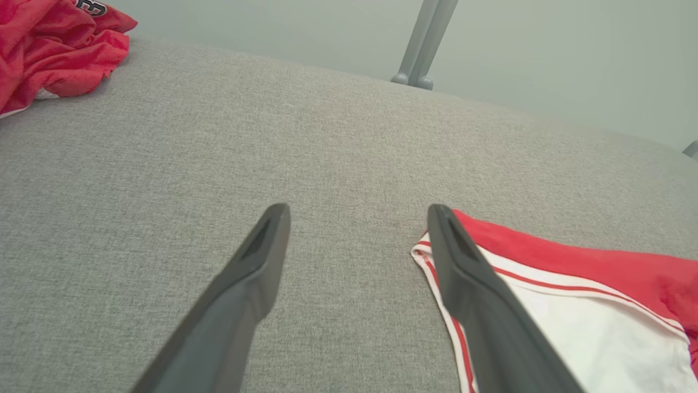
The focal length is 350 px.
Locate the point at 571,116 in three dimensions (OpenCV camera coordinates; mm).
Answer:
(575, -206, 887)

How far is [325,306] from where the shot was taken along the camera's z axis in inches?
7.60

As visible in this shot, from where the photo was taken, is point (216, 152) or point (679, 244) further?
point (679, 244)

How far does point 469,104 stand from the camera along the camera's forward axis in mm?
439

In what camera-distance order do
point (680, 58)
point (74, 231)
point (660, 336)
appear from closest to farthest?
point (74, 231) → point (660, 336) → point (680, 58)

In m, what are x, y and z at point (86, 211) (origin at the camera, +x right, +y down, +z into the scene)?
(-0.151, 0.009, 0.195)

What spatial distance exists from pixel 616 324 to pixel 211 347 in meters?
0.247

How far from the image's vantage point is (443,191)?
0.924 feet

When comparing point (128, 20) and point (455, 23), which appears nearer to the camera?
point (128, 20)

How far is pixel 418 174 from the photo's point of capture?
0.950 ft

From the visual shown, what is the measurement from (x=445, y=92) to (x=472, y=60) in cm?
8.5

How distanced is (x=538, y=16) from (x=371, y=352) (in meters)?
0.779

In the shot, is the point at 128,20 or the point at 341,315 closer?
the point at 341,315

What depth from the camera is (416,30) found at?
691mm

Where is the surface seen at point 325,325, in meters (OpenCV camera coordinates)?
(-0.012, 0.070, 0.187)

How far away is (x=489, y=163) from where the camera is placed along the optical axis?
1.080 ft

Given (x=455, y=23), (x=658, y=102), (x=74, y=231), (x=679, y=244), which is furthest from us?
(x=658, y=102)

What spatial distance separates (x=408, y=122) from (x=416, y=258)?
17.0 cm

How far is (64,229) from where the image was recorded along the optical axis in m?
0.185

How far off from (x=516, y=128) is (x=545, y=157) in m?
0.058

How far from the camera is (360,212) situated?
0.244 m

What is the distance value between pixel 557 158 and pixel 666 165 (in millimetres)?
236

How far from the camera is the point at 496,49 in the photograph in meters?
0.740
